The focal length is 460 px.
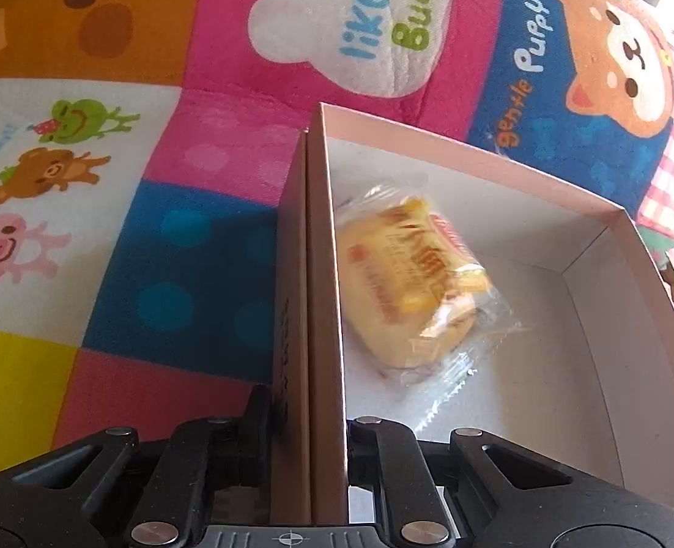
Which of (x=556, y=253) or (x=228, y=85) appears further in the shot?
(x=228, y=85)

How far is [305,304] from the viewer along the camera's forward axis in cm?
12.4

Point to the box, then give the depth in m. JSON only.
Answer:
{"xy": [655, 315], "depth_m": 0.192}

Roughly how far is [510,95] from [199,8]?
220 mm

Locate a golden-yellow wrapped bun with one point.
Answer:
[410,278]

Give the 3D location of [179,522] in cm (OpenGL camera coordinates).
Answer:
(-2.3, -3.7, -5.8)

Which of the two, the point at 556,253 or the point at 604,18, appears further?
the point at 604,18

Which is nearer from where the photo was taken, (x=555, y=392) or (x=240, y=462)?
(x=240, y=462)

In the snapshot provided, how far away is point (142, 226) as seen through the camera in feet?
0.647

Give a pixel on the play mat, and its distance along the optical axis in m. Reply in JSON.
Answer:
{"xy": [55, 144], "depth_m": 0.229}

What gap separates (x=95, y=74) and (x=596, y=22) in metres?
0.377

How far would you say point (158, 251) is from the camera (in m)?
0.191

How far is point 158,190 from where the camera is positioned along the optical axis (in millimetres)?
214

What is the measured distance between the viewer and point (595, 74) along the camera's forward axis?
0.298m

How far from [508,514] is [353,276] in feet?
0.380

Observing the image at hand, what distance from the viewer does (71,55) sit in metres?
0.235

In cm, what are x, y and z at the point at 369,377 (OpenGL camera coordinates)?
(1.3, -3.9, -17.3)

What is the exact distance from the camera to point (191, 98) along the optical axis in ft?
0.875

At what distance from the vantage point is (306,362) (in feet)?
0.370

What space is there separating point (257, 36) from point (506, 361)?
23.5 cm
